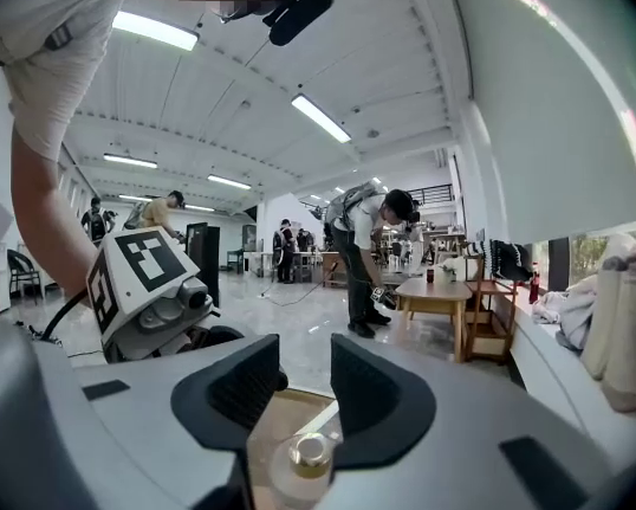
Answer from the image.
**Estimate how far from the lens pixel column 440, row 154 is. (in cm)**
The depth is 503.0cm.

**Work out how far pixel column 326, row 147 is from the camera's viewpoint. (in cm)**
335.3cm or so.

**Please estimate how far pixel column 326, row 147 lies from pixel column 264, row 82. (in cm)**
I get 191.8cm.

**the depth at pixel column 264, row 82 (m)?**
About 1.635m from the camera.

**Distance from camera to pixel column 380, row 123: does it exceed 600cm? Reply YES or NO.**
NO.

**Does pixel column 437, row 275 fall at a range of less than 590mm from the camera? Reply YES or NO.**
NO.

